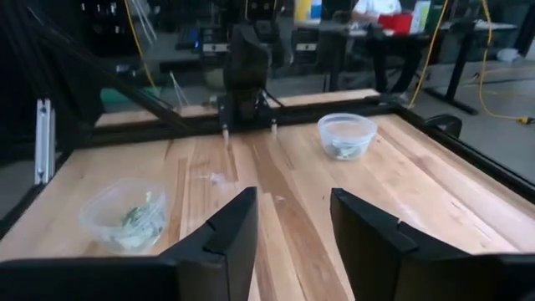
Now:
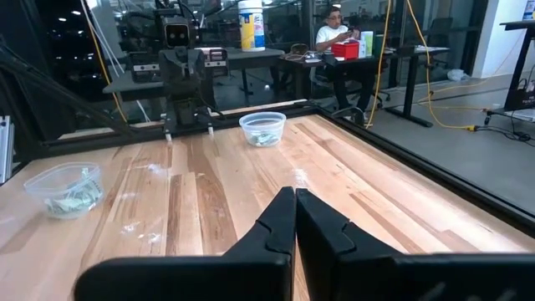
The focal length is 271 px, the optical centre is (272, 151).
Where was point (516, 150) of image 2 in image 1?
out of view
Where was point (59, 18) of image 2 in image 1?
out of view
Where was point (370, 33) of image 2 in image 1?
[427, 4]
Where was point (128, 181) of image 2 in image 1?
[190, 198]
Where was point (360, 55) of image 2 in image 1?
[412, 30]
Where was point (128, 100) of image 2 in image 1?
[165, 72]
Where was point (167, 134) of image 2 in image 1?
[225, 130]
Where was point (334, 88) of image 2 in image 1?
[374, 63]
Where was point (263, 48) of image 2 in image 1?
[319, 20]
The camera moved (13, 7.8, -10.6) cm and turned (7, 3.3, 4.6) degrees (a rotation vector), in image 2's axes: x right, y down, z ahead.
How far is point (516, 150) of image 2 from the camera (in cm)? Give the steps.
In image 1: out of view, so can't triangulate
Depth ≈ 231.2 cm
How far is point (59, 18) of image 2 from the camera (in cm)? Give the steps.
In image 1: out of view, so can't triangulate
Depth ≈ 298.6 cm
